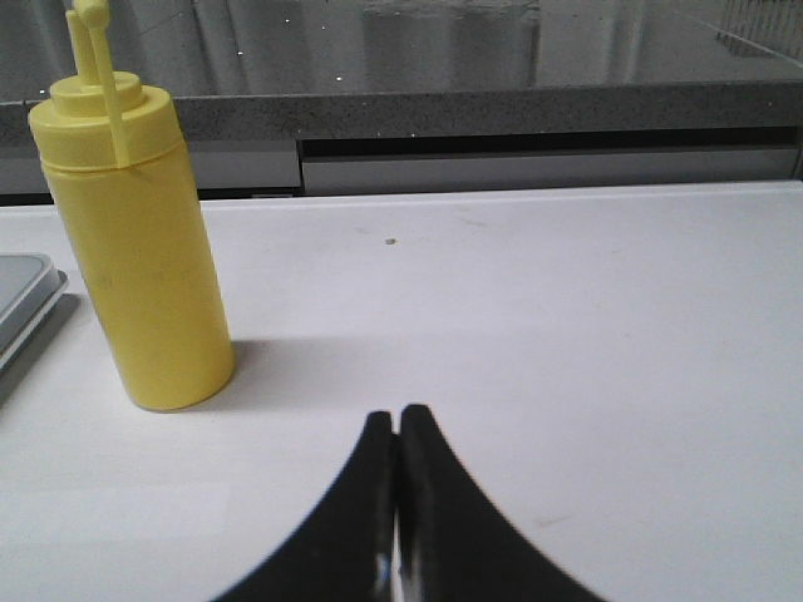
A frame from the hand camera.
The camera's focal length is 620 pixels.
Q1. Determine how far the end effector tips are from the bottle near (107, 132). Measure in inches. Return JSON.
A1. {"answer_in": 8.3}

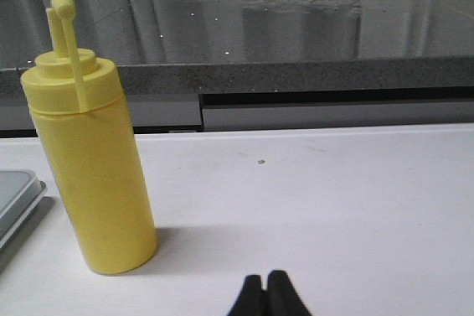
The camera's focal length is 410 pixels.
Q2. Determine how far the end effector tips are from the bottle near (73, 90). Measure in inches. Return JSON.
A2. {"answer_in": 8.3}

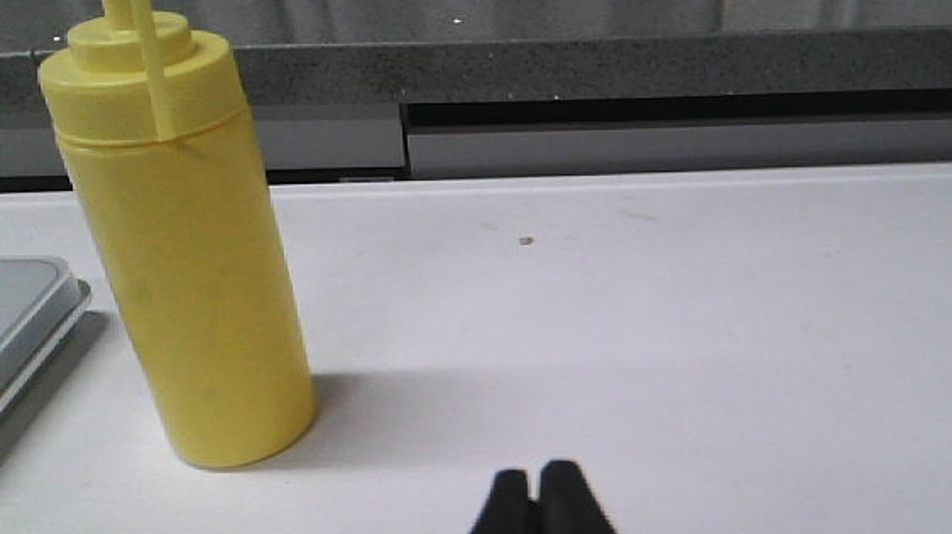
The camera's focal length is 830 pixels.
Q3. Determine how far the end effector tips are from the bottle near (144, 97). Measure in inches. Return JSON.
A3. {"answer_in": 8.3}

